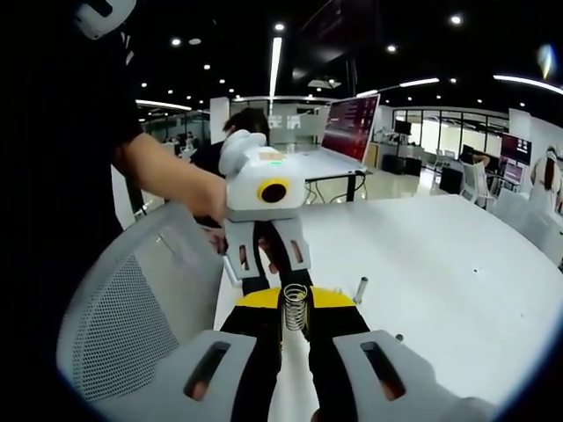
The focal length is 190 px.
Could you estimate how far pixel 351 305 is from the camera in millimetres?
80

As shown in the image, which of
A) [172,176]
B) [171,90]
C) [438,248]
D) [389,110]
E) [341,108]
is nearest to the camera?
[172,176]

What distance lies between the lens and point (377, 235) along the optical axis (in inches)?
18.63

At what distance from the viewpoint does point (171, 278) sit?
0.236 meters

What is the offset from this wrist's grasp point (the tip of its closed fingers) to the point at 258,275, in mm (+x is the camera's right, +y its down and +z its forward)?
(-31, -1, 33)

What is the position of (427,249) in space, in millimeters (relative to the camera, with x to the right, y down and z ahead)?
(371, 111, 387)

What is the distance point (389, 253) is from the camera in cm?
39.2

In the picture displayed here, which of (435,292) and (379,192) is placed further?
(379,192)

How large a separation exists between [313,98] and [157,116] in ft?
16.606

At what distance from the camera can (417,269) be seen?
32.7 centimetres

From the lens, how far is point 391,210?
615mm

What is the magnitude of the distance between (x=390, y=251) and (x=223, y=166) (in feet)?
1.363

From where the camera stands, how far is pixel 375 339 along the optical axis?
50 mm

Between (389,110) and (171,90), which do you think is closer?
(171,90)

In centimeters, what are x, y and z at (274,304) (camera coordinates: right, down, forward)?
(-0.7, 5.1, 8.9)

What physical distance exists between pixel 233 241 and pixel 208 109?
6227mm

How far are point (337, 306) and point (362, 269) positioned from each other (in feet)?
1.023

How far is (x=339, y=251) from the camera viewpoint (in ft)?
1.369

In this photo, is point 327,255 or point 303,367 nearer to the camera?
point 303,367

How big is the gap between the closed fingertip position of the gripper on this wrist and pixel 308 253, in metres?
0.062

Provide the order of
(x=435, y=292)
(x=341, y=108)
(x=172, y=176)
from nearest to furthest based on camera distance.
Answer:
1. (x=172, y=176)
2. (x=435, y=292)
3. (x=341, y=108)

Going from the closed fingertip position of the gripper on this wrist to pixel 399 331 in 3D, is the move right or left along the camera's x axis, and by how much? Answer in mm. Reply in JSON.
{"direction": "right", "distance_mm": 170}

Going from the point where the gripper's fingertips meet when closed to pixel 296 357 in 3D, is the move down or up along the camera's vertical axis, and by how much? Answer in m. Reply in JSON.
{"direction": "down", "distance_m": 0.140}

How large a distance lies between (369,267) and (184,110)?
640.1 centimetres

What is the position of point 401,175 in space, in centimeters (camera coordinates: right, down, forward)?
(302.9, -86.5, 430.8)

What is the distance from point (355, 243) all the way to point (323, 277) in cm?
14.8

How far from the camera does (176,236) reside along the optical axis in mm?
286
